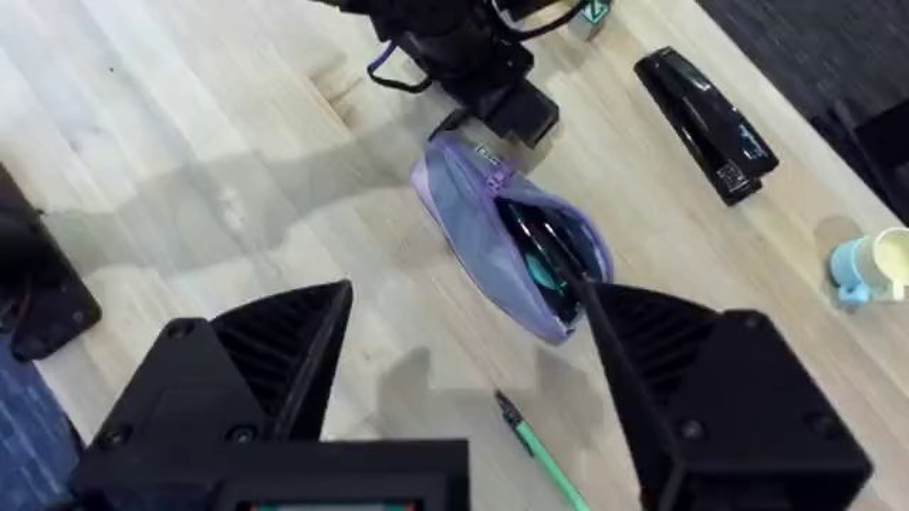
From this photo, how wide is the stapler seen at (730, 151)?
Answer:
0.060 m
